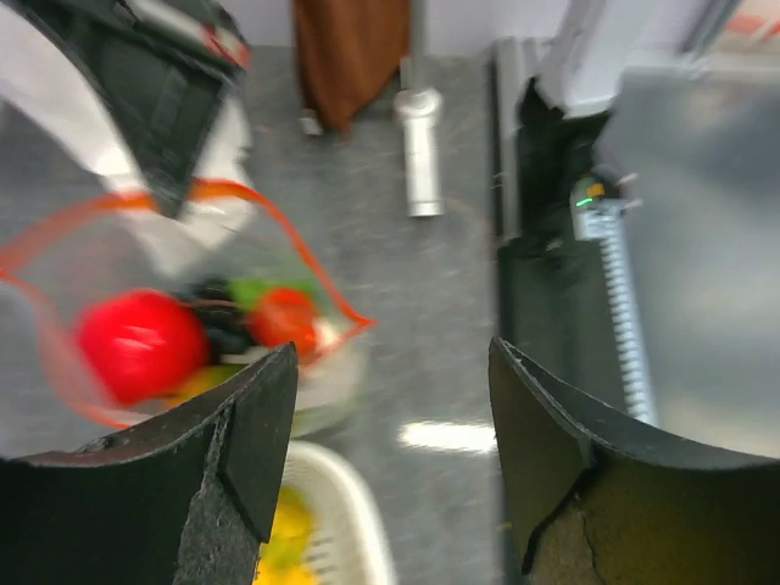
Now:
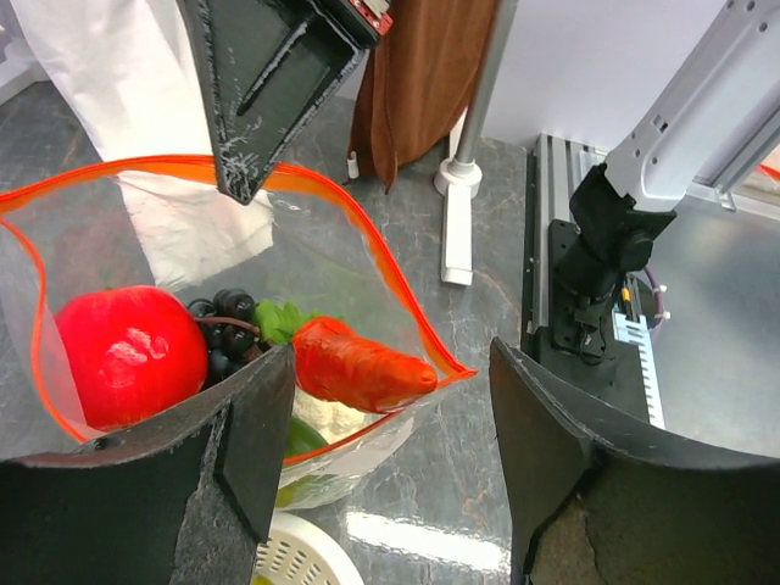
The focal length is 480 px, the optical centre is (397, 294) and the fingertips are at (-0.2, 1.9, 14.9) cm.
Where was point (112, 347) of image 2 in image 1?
[120, 345]
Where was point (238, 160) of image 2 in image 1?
[160, 186]
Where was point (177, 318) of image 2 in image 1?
[168, 311]
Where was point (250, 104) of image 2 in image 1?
[156, 141]
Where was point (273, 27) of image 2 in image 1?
[156, 76]
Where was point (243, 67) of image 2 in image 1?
[141, 114]
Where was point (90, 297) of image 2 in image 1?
[96, 309]
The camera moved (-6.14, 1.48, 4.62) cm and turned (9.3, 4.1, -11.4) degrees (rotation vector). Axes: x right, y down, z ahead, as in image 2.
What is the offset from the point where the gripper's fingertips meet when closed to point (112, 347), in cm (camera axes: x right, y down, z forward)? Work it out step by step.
In image 1: (120, 345)
Lens distortion: small
Without the rotation = (120, 345) rotated by (-9.3, -4.1, 11.4) degrees = (52, 366)
Disparity in x = 52 - 112 = -60 px
Pixels from centre = 52 - 397 = -345 px
Depth = (focal length · move right - pixels from centre · move ahead) / disparity = (480 · (-6.14) - (-345) · 4.62) / (-60) = (-2947.2 - (-1593.9)) / (-60) = -1353.3 / (-60) = 22.6 cm
Right of the camera ≈ -13.5 cm
Down from the camera ≈ 2.6 cm
Offset = (right, down, depth) - fingertips = (-13.5, 2.6, 22.6) - (-0.2, 1.9, 14.9) = (-13.3, 0.7, 7.7) cm
Between the fingers? no
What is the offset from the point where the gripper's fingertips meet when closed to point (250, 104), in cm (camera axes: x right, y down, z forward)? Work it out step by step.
In image 1: (156, 141)
Lens distortion: small
Without the rotation = (156, 141) rotated by (-9.3, -4.1, 11.4) degrees = (151, 172)
Disparity in x = 151 - 250 = -99 px
Pixels from centre = 151 - 397 = -246 px
Depth = (focal length · move right - pixels from centre · move ahead) / disparity = (480 · (-6.14) - (-246) · 4.62) / (-99) = (-2947.2 - (-1136.52)) / (-99) = -1810.68 / (-99) = 18.3 cm
Right of the camera = (x - centre x) · depth / focal length = (250 - 397) · 18.3 / 480 = -5.6 cm
Down from the camera = (y - centre y) · depth / focal length = (104 - 294) · 18.3 / 480 = -7.2 cm
Offset = (right, down, depth) - fingertips = (-5.6, -7.2, 18.3) - (-0.2, 1.9, 14.9) = (-5.4, -9.1, 3.4) cm
Between the fingers? no
